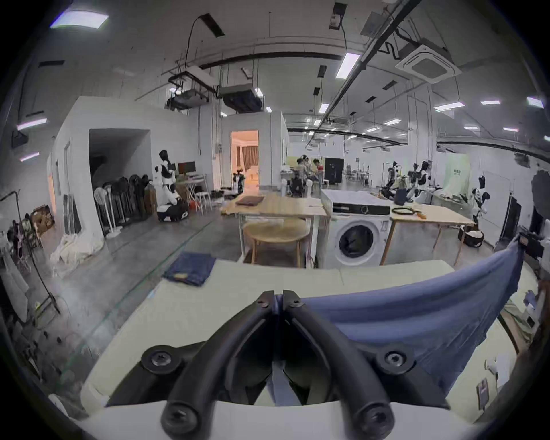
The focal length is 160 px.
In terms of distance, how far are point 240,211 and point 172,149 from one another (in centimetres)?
458.5

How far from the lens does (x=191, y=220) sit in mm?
3296

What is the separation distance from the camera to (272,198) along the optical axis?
1897mm

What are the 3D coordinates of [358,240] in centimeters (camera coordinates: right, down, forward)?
(80.1, 19.0, 143.1)

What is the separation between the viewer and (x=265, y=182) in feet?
20.40

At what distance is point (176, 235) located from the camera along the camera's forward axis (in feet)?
8.55

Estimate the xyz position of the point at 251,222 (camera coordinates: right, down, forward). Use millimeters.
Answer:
(-291, 22, 2021)

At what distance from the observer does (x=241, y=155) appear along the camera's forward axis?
20.841 ft

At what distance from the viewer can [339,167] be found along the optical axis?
24.500 ft

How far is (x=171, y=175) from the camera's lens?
3.04 metres

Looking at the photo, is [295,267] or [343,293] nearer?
[343,293]

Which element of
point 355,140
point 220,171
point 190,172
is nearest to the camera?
point 190,172

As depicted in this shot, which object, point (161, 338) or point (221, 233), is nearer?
point (161, 338)

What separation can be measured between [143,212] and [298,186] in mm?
4064

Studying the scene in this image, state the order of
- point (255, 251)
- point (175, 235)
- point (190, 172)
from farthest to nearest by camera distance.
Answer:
point (190, 172) > point (175, 235) > point (255, 251)

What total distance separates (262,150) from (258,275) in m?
5.79

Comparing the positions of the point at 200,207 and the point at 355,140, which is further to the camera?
the point at 355,140

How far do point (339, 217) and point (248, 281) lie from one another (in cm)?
92.9

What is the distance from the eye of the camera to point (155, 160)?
3.61 metres

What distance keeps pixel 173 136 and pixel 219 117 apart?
6.696 feet

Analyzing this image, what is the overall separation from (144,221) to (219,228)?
2.23 meters

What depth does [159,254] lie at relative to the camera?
201.1cm

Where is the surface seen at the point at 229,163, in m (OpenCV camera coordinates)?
(-1.794, -2.255, 6.056)
